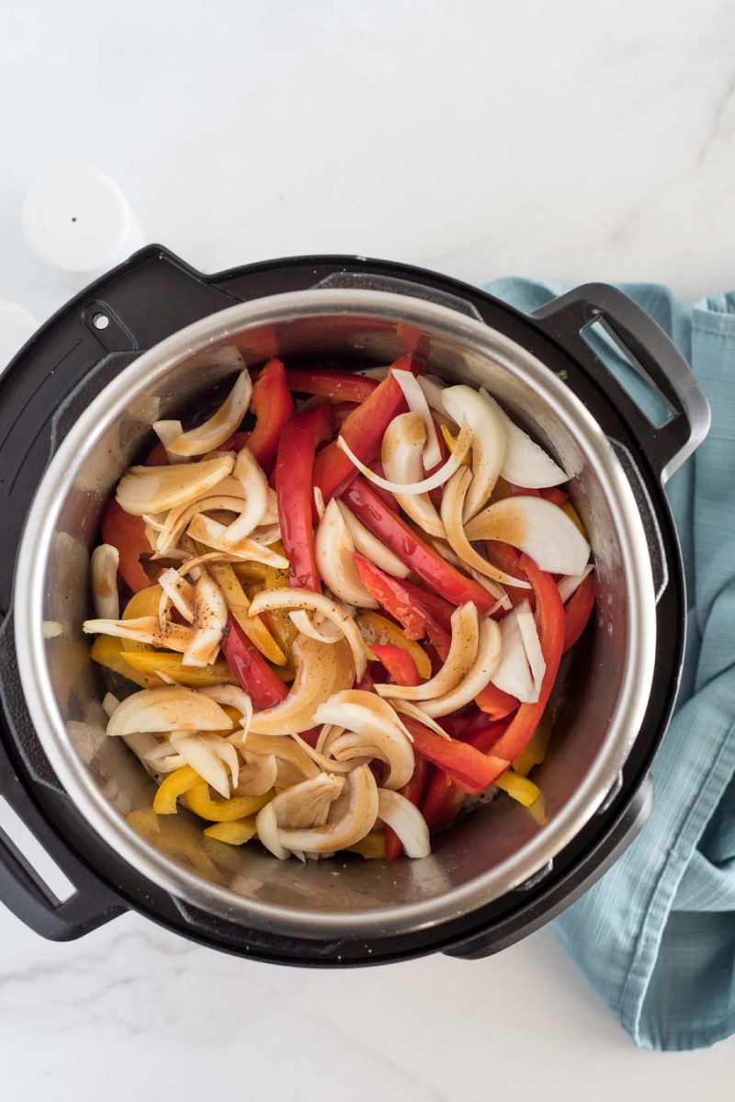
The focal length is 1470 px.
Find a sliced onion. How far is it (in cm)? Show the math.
Location: (480, 441)
Edge pixels: (469, 387), (484, 504)
Apparent size = √((484 − 469)² + (504 − 387)²) = 118 px
Actual size ≈ 4.7 cm
Depth = focal length × actual size ÷ apparent size = 1470 × 4.7 ÷ 118 = 58.6 cm
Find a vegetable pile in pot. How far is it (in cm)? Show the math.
Location: (340, 608)
Edge pixels: (159, 812), (507, 419)
Apparent size = √((507 − 159)² + (812 − 419)²) = 525 px
Actual size ≈ 21.2 cm
Depth = focal length × actual size ÷ apparent size = 1470 × 21.2 ÷ 525 = 59.4 cm
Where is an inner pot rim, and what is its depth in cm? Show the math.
Location: (37, 641)
Edge pixels: (54, 456), (614, 774)
Apparent size = √((614 − 54)² + (774 − 456)²) = 644 px
Actual size ≈ 24.2 cm
Depth = focal length × actual size ÷ apparent size = 1470 × 24.2 ÷ 644 = 55.2 cm
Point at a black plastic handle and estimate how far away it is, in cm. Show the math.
Location: (569, 881)
Edge pixels: (460, 959), (652, 804)
Apparent size = √((652 − 460)² + (959 − 804)²) = 247 px
Actual size ≈ 9.6 cm
Depth = focal length × actual size ÷ apparent size = 1470 × 9.6 ÷ 247 = 57.1 cm
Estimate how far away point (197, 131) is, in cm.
68.9
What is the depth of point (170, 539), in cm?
59.0
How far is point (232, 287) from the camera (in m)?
0.569
